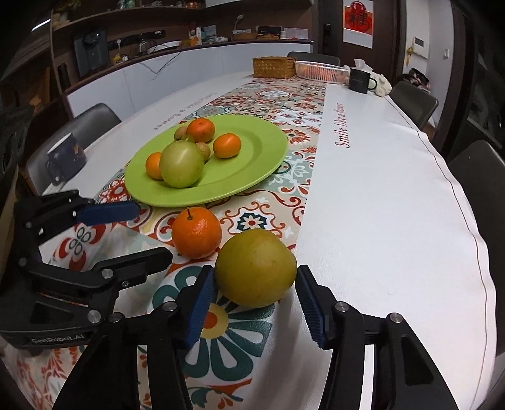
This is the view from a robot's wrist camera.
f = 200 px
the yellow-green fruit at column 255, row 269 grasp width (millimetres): 47
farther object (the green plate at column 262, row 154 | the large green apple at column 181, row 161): green plate
